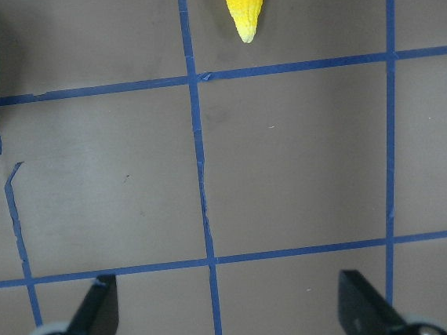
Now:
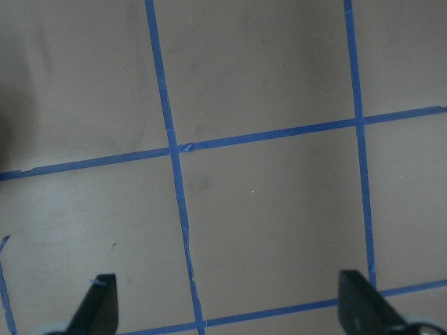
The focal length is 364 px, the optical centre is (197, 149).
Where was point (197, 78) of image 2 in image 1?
[220, 1]
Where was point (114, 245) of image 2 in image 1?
[127, 176]
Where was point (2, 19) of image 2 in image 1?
out of view
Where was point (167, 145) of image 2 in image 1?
[185, 73]
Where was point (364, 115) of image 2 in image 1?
[396, 49]
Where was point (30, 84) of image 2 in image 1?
[44, 1]
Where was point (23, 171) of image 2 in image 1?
[35, 95]
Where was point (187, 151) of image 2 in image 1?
[207, 80]
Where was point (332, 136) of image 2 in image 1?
[360, 70]
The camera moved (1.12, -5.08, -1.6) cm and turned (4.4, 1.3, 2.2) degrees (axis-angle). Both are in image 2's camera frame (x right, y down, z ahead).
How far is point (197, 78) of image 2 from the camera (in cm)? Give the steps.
Same point in image 1: (220, 1)
Lens distortion: small
Corrected for the turn = (220, 1) rotated by (-4.4, -1.3, -2.2) degrees = (206, 32)
Disparity in y = 32 - 78 = -46 px
Pixels from centre = 32 - 149 = -117 px
Depth = (focal length · move down - pixels from centre · move ahead) / disparity = (364 · (-5.08) - (-117) · (-1.6)) / (-46) = (-1849.12 - 187.2) / (-46) = -2036.32 / (-46) = 44.3 cm
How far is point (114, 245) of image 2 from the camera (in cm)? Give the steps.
Same point in image 1: (127, 176)
Lens distortion: small
Corrected for the turn = (127, 176) rotated by (-4.4, -1.3, -2.2) degrees = (119, 207)
Disparity in y = 207 - 245 = -38 px
Pixels from centre = 207 - 149 = 58 px
Depth = (focal length · move down - pixels from centre · move ahead) / disparity = (364 · (-5.08) - 58 · (-1.6)) / (-38) = (-1849.12 - (-92.8)) / (-38) = -1756.32 / (-38) = 46.2 cm
